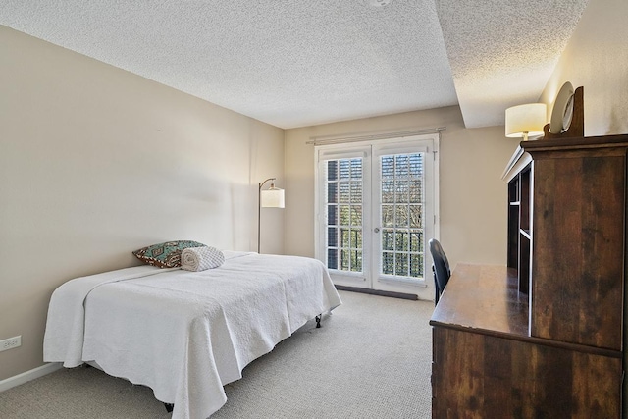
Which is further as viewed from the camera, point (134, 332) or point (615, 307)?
point (134, 332)

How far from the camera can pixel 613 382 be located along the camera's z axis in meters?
1.02

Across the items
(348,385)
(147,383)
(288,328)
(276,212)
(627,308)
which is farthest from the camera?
(276,212)

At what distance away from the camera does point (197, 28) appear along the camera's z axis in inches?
86.7

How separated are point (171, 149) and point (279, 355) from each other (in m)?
2.34

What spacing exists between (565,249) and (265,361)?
7.30 feet

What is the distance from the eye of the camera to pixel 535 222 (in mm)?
1121

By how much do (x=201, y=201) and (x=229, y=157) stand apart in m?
0.73

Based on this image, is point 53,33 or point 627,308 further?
point 53,33

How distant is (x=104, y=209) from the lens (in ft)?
9.03

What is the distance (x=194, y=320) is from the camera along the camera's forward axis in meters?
1.77

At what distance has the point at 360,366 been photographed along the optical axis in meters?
2.46

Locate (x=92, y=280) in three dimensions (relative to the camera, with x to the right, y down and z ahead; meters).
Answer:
(-1.63, 0.52, 2.31)

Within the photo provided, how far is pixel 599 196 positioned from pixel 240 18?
6.99 feet

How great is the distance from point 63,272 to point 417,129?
13.3 ft

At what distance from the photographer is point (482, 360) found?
119 centimetres

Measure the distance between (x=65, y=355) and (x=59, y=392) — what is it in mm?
230

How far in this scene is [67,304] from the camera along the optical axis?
225cm

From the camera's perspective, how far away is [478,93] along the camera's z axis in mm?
2764

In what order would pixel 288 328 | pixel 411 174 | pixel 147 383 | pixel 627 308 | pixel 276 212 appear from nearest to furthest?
1. pixel 627 308
2. pixel 147 383
3. pixel 288 328
4. pixel 411 174
5. pixel 276 212

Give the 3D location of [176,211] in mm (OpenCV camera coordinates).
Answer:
(-1496, 21, 3412)

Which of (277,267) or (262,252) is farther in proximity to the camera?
(262,252)

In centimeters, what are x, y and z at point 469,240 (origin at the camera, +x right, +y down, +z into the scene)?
(194, 39, 392)
